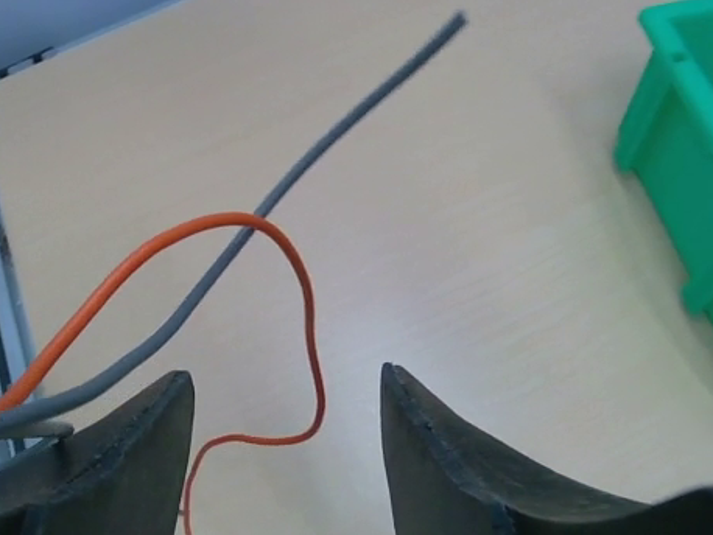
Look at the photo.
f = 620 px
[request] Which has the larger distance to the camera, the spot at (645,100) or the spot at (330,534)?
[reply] The spot at (645,100)
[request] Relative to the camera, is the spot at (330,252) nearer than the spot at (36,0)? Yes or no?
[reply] Yes
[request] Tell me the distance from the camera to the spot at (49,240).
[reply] Roughly 36.6 cm
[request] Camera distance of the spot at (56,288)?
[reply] Roughly 34.8 cm
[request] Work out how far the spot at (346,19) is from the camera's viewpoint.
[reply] Roughly 44.3 cm
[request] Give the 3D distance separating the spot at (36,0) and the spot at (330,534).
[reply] Roughly 45.3 cm
